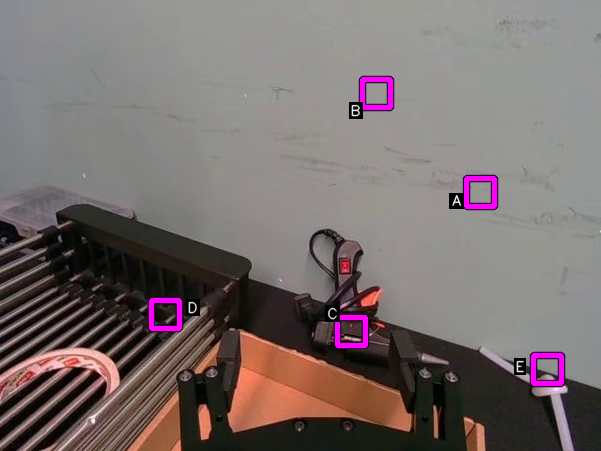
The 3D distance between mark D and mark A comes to 302mm.
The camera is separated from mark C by 335mm.
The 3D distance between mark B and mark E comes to 300mm.
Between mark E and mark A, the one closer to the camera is mark A.
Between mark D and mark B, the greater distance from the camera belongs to mark D.
